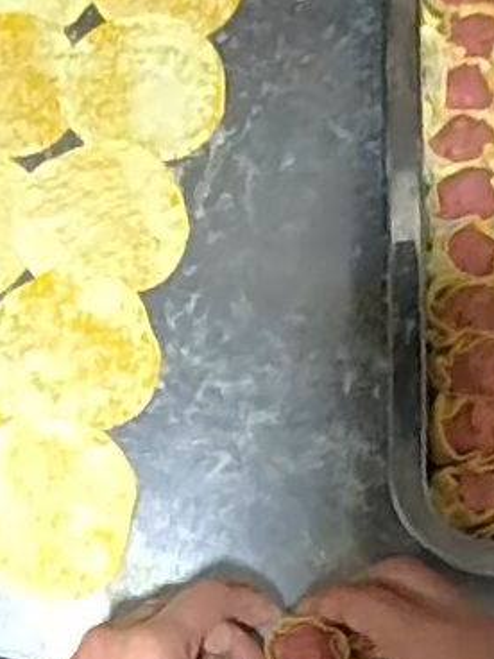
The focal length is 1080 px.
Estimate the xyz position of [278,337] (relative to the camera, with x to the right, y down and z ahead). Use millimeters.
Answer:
(15, 4, 522)

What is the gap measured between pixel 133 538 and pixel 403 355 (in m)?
0.14

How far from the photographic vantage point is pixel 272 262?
53.8cm

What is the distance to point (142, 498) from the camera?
0.49 m

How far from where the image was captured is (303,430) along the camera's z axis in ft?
1.67

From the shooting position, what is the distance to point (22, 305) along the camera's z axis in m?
0.52

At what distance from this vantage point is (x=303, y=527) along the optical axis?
1.609 feet

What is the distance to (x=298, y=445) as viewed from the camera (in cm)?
50.5

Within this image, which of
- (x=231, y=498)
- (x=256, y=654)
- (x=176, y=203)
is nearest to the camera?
(x=256, y=654)

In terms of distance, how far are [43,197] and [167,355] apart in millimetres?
102

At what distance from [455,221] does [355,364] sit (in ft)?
0.26

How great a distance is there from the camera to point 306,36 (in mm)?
593

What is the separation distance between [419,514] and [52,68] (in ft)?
0.97

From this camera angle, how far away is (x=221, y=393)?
0.51 meters

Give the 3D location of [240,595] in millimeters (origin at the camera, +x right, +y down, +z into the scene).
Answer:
(-2, 110, 443)

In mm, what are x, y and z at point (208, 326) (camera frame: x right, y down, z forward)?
(-19, -1, 521)

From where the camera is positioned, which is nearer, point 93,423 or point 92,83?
point 93,423

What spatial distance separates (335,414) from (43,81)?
22.7 cm

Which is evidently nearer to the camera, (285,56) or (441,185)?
(441,185)

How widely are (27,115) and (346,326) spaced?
0.19 m

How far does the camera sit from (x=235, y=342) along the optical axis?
51.9cm

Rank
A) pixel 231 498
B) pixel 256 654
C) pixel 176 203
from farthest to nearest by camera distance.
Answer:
pixel 176 203, pixel 231 498, pixel 256 654

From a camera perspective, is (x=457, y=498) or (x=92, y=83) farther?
(x=92, y=83)
